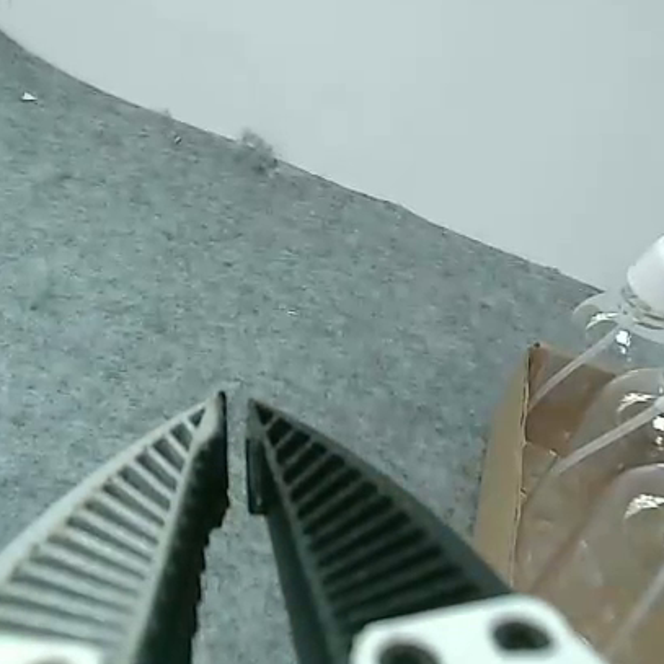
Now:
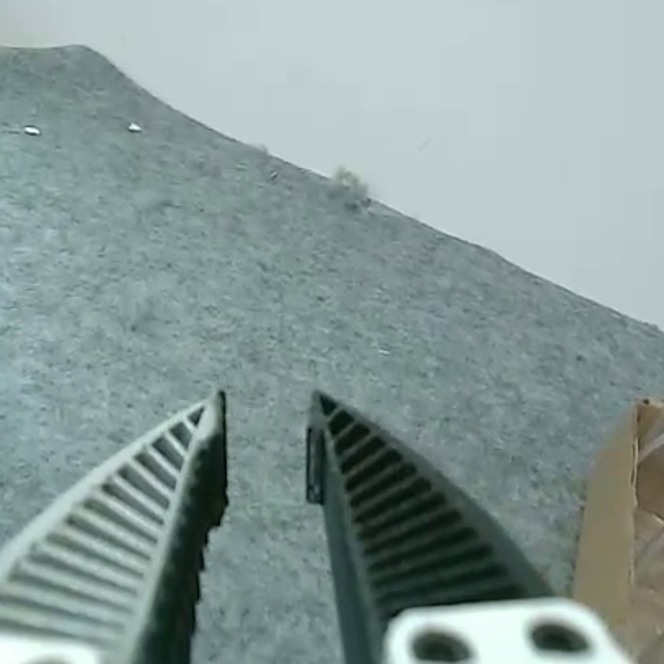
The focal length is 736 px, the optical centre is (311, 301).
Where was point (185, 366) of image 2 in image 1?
[88, 342]
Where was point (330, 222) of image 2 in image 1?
[236, 186]
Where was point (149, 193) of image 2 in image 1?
[46, 166]
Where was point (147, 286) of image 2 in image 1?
[47, 263]
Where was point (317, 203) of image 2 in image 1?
[222, 166]
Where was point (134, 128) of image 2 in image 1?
[28, 98]
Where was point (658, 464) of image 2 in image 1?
[550, 403]
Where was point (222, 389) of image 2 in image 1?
[129, 363]
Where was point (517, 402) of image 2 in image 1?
[424, 353]
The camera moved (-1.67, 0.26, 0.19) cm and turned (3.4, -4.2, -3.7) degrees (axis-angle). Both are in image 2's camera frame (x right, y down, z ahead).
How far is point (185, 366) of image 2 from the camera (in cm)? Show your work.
In image 1: (88, 342)
Lens distortion: small
Corrected for the turn = (88, 342) rotated by (-3.4, 4.2, 3.7) degrees = (141, 372)
Disparity in x = 141 − 185 = -44 px
Pixels from centre = 141 − 311 = -170 px
Depth = (focal length × move right − pixels from centre × move ahead) / disparity = (736 × (-1.67) − (-170) × 0.19) / (-44) = (-1229.12 − (-32.3)) / (-44) = -1196.82 / (-44) = 27.2 cm
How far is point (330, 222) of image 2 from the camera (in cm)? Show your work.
In image 1: (236, 186)
Lens distortion: small
Corrected for the turn = (236, 186) rotated by (-3.4, 4.2, 3.7) degrees = (297, 228)
Disparity in x = 297 − 330 = -33 px
Pixels from centre = 297 − 311 = -14 px
Depth = (focal length × move right − pixels from centre × move ahead) / disparity = (736 × (-1.67) − (-14) × 0.19) / (-33) = (-1229.12 − (-2.66)) / (-33) = -1226.46 / (-33) = 37.2 cm
